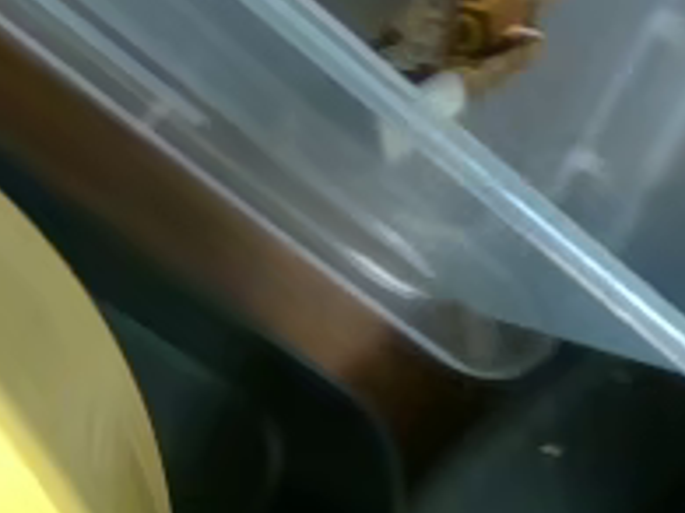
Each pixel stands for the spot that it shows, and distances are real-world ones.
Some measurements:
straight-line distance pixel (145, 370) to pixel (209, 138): 0.056 metres.
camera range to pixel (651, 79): 0.324 metres.
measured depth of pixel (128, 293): 0.257 metres.
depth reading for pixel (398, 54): 0.269 metres.
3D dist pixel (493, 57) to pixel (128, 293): 0.097 metres.
